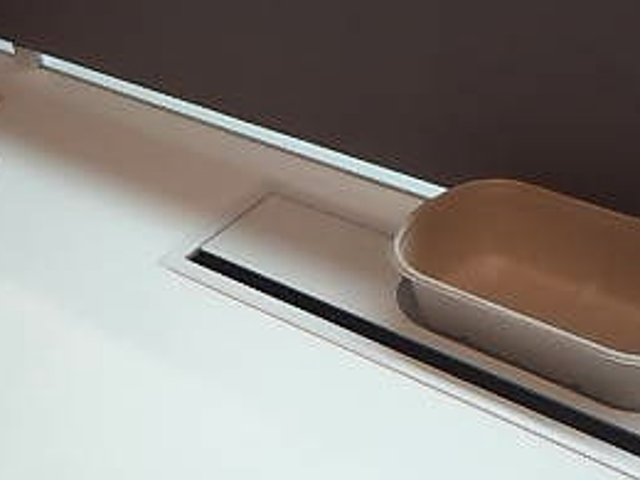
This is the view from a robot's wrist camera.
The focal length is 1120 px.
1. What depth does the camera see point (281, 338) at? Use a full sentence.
Point (281, 338) appears at a camera distance of 66.4cm.
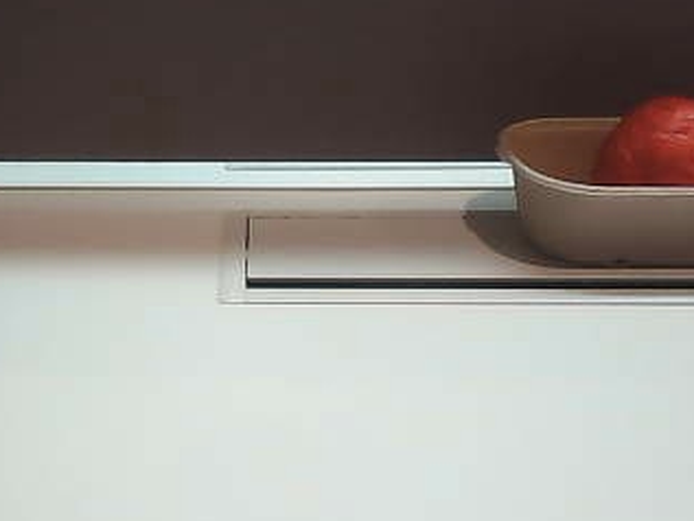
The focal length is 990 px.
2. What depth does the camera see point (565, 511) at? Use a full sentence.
Point (565, 511) appears at a camera distance of 36.3cm.
